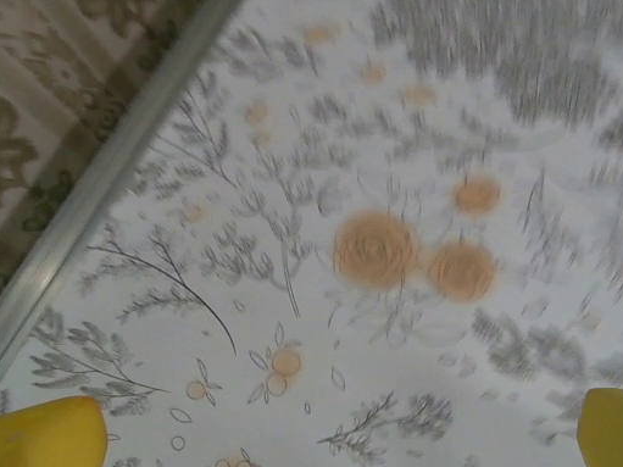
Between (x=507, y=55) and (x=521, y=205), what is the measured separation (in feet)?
0.30

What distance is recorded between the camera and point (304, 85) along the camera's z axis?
10.71 inches

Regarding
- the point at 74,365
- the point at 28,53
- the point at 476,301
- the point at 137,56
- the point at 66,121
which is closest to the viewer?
the point at 476,301

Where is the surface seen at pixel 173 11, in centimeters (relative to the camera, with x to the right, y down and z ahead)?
(-10.4, -16.7, 36.4)

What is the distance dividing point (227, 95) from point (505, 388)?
8.39 inches

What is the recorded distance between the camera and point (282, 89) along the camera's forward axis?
274 millimetres

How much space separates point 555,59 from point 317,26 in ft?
0.45

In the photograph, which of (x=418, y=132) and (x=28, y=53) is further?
(x=28, y=53)

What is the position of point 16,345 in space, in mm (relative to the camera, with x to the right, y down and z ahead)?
(-148, 56, 241)

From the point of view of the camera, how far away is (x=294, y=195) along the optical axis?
0.803 feet

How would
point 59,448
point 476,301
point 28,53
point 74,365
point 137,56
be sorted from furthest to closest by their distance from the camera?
point 137,56 > point 28,53 > point 74,365 > point 476,301 > point 59,448

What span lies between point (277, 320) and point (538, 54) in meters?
0.20

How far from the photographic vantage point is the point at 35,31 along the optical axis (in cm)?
27.9

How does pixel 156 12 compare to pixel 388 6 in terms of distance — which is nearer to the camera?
pixel 388 6

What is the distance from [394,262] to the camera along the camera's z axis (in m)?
0.22

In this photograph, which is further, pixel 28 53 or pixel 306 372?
pixel 28 53

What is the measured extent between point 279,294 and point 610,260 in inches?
5.85

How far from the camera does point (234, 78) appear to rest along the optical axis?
28.5 centimetres

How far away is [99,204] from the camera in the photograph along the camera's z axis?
0.873 feet

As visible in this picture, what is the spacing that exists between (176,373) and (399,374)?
101 mm

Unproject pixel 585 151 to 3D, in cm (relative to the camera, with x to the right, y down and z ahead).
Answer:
(13.2, -3.9, 22.3)

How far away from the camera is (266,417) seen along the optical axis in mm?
203

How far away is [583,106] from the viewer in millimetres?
233
